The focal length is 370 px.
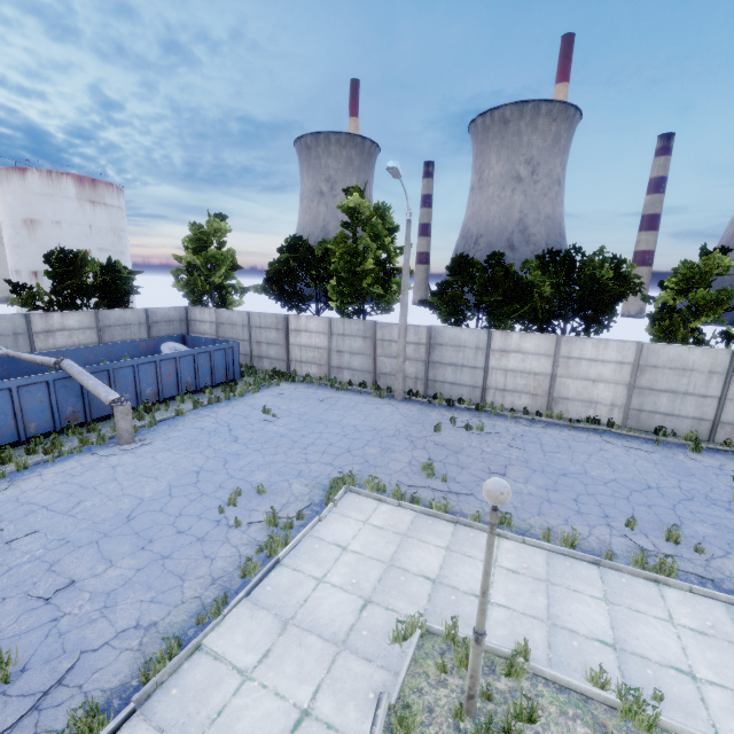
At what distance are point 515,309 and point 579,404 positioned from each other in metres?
6.26

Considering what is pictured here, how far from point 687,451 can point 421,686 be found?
13.6 meters

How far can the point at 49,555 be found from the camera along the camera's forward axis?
753 centimetres

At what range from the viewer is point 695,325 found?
62.8 feet

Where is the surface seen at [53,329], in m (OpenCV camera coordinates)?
(-15.81, -1.88, 18.50)

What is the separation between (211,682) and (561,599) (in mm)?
6098

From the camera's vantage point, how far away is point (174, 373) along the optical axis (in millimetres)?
17016

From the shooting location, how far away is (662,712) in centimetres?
508

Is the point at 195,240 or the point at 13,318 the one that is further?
the point at 195,240

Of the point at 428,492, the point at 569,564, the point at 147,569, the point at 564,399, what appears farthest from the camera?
the point at 564,399

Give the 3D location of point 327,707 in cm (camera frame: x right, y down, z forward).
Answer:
(-54, 464, 501)

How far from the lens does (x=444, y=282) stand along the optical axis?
66.3 feet

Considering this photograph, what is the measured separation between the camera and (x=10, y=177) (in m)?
41.8

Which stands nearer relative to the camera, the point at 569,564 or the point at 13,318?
the point at 569,564

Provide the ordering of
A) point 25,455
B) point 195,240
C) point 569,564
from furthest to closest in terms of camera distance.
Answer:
point 195,240
point 25,455
point 569,564

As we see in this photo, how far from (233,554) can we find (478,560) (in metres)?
5.20

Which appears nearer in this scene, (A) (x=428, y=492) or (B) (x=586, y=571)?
(B) (x=586, y=571)

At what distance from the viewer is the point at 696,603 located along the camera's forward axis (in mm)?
6891

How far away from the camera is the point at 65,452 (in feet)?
38.4

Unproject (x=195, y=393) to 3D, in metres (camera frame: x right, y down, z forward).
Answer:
(-8.58, 1.35, 18.36)

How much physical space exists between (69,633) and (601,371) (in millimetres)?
18143

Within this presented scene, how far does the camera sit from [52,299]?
2178cm

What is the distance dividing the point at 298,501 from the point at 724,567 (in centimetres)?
963
